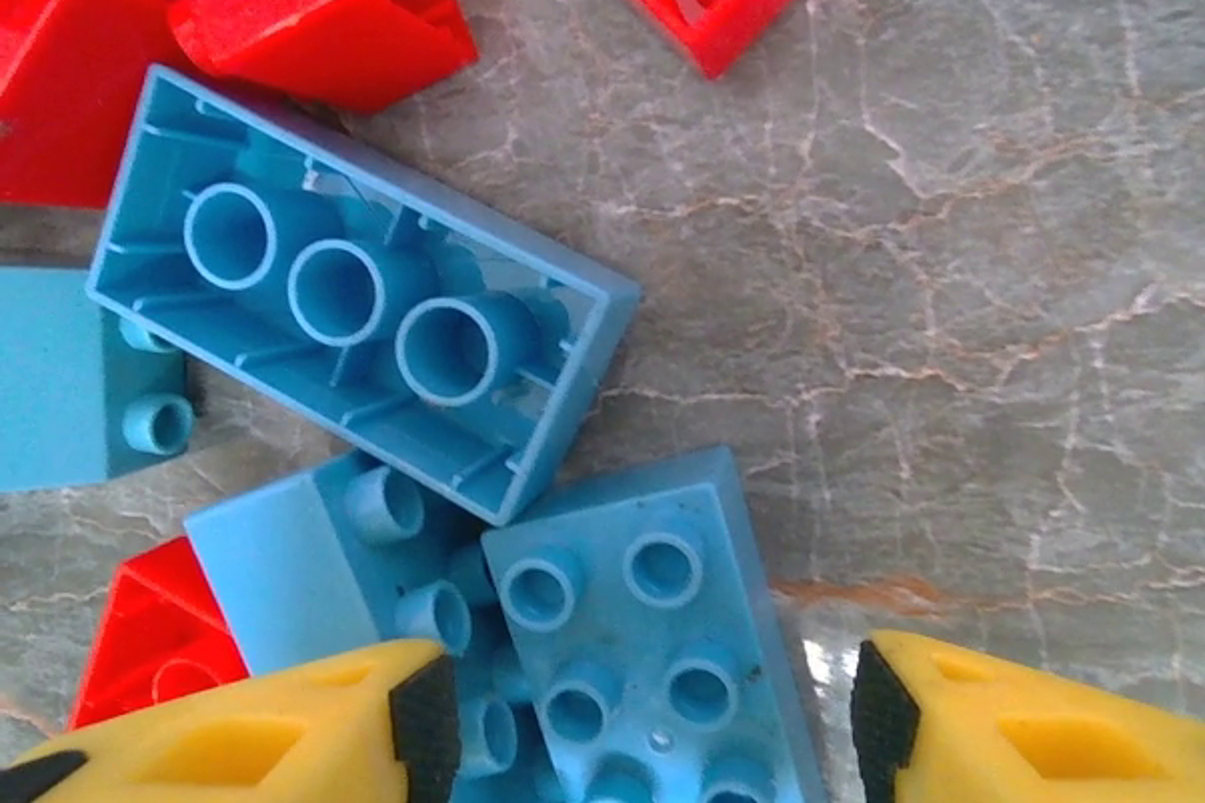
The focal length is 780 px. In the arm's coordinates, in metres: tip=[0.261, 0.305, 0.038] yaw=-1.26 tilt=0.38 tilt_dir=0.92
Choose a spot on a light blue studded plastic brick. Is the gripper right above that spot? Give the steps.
Light blue studded plastic brick: at (651, 679)
Spot straight below the gripper: (660, 648)
Offset right in the picture ≈ -0.001 m
Offset up in the picture ≈ -0.004 m
Picture right, in the arm's axes = (cos(yaw), sin(yaw)) = (cos(-1.26), sin(-1.26)) = (0.306, -0.952)
Picture up, in the arm's axes = (-sin(yaw), cos(yaw)) = (0.952, 0.306)
Move = offset right × picture right + offset up × picture up = -0.001 × (0.306, -0.952) + (-0.004) × (0.952, 0.306) = (-0.004, 0.000) m
New position = tip + move = (0.261, 0.305) + (-0.004, 0.000) = (0.257, 0.305) m
Length of the move = √((-0.004)² + 0.000²) = 0.004 m
Lined up (within 0.02 m)? 0.004 < 0.02, so yes
